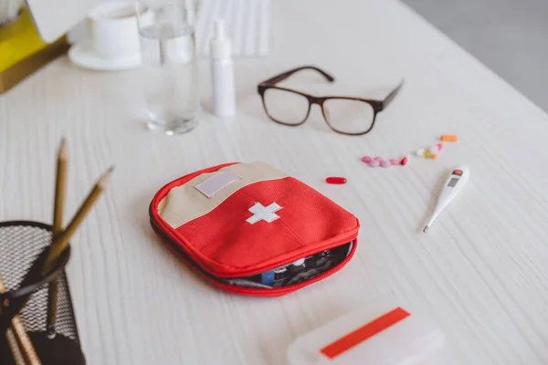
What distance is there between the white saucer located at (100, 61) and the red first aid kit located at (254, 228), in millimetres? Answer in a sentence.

A straight line from the white saucer located at (100, 61) to the red first aid kit located at (254, 228) would be 411 millimetres long.

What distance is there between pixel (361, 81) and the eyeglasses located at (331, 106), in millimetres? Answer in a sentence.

A straight line from pixel (361, 81) to the eyeglasses located at (331, 106) would be 71 millimetres long.

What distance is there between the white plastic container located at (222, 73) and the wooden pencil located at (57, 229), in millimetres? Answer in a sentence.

A straight line from the white plastic container located at (222, 73) to the wooden pencil located at (57, 229) would be 404 millimetres long.

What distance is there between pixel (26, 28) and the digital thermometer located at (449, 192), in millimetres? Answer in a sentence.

A straight line from pixel (26, 28) to the digital thermometer located at (449, 192) would be 552 millimetres long.

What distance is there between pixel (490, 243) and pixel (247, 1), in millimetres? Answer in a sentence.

A straight line from pixel (490, 243) to pixel (247, 1) would be 618 millimetres long.

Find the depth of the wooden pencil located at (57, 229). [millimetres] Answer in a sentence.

The wooden pencil located at (57, 229) lies at roughly 606 millimetres from the camera.

